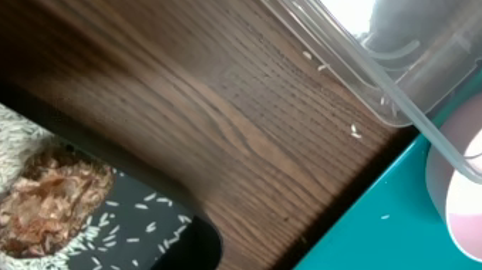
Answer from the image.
<question>If this photo were cropped to just its left half, would most of the brown chunk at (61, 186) survive the crop?</question>
<answer>yes</answer>
<question>Which way should the brown chunk slide to get farther from the centre of the photo, right or left?</question>
<answer>left</answer>
